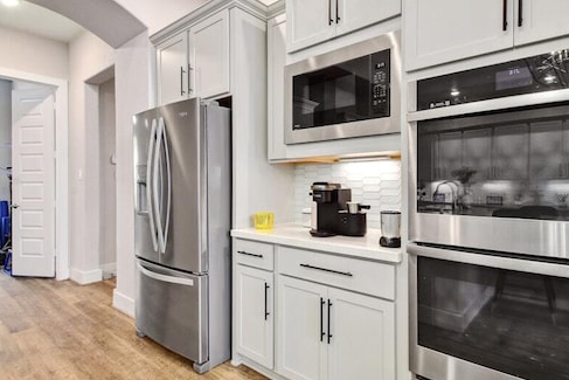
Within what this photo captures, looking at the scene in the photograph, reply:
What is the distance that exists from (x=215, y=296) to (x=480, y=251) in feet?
5.43

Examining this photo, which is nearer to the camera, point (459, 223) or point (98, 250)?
point (459, 223)

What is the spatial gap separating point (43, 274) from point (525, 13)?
5434 millimetres

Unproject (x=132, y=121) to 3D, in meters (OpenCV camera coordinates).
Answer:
(-1.32, -0.61, 3.01)

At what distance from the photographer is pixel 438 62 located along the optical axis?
54.3 inches

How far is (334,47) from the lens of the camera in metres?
1.91

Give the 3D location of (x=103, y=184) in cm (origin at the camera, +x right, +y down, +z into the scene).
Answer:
(-238, -9, 460)

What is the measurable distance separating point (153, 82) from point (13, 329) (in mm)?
2408

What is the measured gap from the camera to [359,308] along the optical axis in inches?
65.6

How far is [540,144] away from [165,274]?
7.56 ft

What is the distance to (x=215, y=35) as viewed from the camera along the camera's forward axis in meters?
2.45

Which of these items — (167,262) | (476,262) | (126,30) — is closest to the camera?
(476,262)

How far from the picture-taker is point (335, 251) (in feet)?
5.68

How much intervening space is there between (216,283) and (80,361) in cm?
112

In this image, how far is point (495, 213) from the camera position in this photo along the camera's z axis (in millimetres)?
1258

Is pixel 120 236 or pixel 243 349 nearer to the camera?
pixel 243 349

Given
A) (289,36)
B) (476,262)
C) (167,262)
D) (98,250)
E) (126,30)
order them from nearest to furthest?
1. (476,262)
2. (289,36)
3. (167,262)
4. (126,30)
5. (98,250)

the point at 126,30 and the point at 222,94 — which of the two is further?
the point at 126,30

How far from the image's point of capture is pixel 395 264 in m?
1.54

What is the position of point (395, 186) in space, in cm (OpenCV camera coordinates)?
(70, -2, 212)

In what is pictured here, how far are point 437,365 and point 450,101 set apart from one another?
42.5 inches

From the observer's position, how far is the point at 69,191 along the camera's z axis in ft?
14.6

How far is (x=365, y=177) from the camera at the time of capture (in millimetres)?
2282
